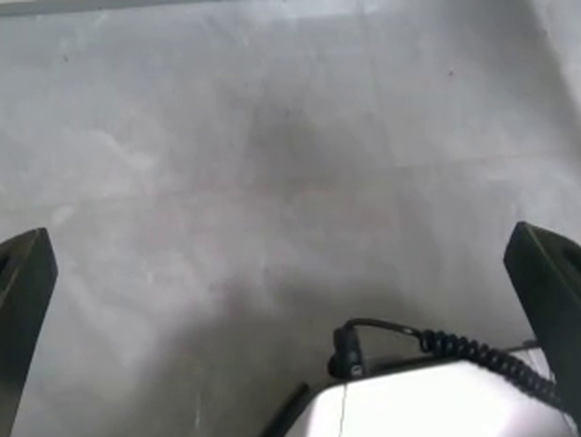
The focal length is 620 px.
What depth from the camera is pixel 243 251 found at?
800mm

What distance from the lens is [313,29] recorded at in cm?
89.2

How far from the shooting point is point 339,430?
0.492 meters

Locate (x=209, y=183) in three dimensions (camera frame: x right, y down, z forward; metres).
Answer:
(-0.111, -0.045, 0.813)

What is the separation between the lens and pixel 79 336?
737mm

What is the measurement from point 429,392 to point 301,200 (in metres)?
0.374

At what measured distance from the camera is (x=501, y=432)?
20.87 inches

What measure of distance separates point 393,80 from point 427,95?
5.2 cm

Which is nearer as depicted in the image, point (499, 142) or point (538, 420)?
point (538, 420)

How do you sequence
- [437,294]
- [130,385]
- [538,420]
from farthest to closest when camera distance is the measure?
[437,294] > [130,385] > [538,420]

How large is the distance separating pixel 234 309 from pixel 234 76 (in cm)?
31.6

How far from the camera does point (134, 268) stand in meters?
0.767

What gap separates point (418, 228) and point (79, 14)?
1.755ft

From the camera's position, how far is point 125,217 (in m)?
0.778

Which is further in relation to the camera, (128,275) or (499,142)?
(499,142)

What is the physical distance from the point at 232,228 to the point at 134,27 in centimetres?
30.2

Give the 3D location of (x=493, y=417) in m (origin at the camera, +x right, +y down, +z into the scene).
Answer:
(0.170, 0.169, 0.529)

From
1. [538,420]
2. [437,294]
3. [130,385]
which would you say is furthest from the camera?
[437,294]

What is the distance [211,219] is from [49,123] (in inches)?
9.48

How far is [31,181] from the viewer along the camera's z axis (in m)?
0.762

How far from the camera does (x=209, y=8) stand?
2.850ft

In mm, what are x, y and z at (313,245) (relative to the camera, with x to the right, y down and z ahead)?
(24, 37, 820)

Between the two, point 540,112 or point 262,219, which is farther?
point 540,112
